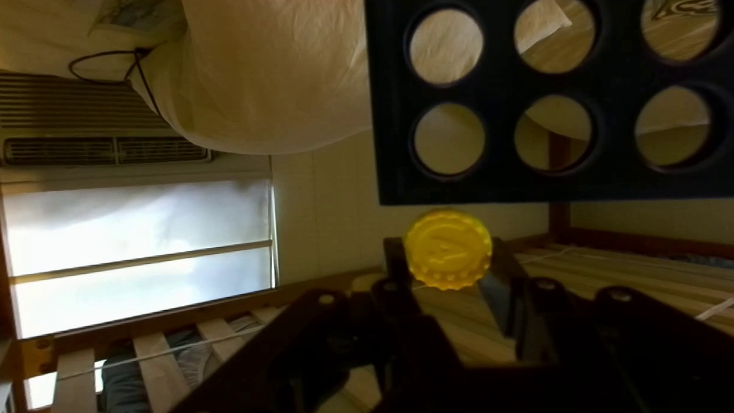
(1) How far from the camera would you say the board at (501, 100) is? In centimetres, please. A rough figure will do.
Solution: 14
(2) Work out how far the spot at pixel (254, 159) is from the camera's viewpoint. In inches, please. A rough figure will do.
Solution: 48
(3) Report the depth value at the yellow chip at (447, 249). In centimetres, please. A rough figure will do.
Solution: 16
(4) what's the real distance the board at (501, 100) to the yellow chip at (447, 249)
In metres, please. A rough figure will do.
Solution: 0.05
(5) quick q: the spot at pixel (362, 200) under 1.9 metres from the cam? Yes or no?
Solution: Yes.
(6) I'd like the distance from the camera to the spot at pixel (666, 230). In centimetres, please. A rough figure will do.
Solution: 164
